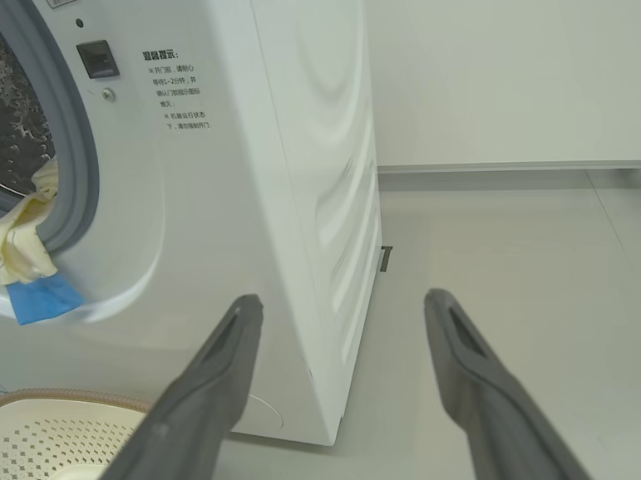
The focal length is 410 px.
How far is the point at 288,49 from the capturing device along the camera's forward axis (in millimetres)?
314

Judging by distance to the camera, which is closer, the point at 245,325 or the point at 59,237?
the point at 245,325

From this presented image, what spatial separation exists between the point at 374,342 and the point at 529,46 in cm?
61.9

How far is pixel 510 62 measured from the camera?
77.9cm

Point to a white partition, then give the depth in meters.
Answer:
[521, 54], 0.766 meters

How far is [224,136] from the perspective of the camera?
262mm

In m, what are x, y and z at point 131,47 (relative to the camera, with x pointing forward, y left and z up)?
(0.242, 0.108, 0.110)

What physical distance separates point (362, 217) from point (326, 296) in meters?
0.205

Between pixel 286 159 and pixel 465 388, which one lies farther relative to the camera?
pixel 286 159

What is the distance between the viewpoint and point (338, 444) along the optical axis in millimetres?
519

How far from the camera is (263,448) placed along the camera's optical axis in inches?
21.00

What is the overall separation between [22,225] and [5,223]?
1.9 centimetres

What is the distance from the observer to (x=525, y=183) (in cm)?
96.3

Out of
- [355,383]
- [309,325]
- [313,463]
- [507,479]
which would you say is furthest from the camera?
[355,383]

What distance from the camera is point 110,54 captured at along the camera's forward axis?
0.870ft

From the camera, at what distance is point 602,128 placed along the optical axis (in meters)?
0.814

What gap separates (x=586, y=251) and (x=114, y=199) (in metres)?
0.776

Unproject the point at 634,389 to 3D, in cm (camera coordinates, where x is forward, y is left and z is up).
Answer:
(51.0, -41.4, -19.8)
